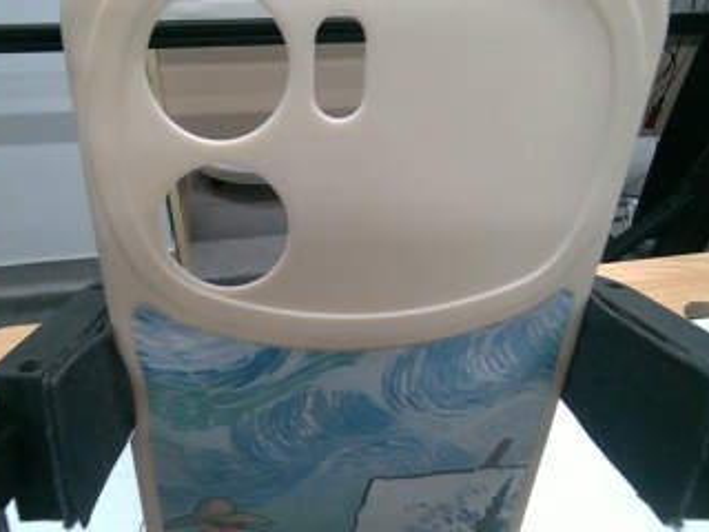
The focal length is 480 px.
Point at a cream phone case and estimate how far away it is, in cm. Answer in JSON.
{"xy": [362, 275], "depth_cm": 6.9}
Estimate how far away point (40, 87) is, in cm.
107.9
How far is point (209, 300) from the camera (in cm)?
6.8
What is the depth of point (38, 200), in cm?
121.0
